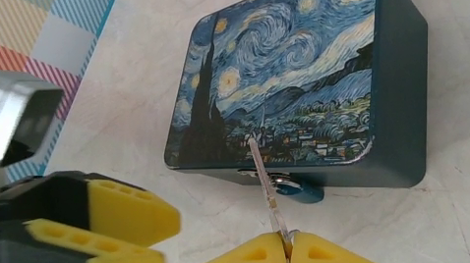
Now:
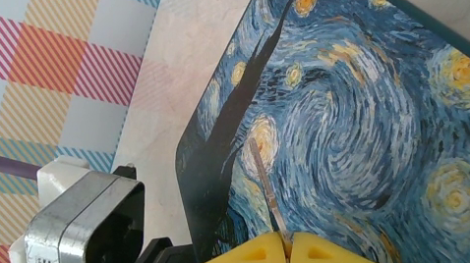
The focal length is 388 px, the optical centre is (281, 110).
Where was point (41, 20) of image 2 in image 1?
out of view
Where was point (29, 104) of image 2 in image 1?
out of view
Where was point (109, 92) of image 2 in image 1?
hidden
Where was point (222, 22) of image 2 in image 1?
[175, 28]
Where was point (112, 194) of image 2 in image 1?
moved
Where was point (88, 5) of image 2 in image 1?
[34, 25]
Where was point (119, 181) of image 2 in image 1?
moved
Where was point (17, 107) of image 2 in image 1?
out of view
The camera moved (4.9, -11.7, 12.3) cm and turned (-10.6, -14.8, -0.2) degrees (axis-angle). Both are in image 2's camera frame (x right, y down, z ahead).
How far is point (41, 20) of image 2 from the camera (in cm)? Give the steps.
Match in image 1: out of view, so can't triangulate
Depth ≈ 56.7 cm
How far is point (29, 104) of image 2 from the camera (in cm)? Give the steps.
Match in image 1: out of view, so can't triangulate
Depth ≈ 58.2 cm
